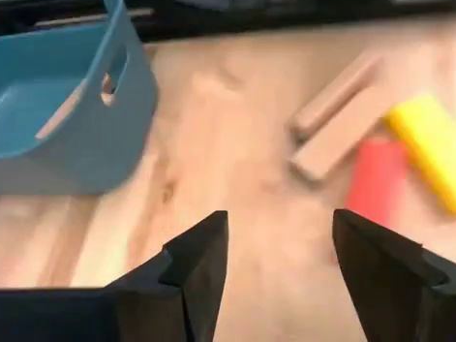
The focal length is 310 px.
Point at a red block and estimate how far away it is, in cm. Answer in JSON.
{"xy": [374, 179], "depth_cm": 17.7}
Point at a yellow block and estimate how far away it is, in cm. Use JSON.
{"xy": [440, 152], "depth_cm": 17.8}
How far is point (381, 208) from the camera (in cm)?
16.9
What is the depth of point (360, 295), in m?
0.085
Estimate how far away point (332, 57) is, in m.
0.248
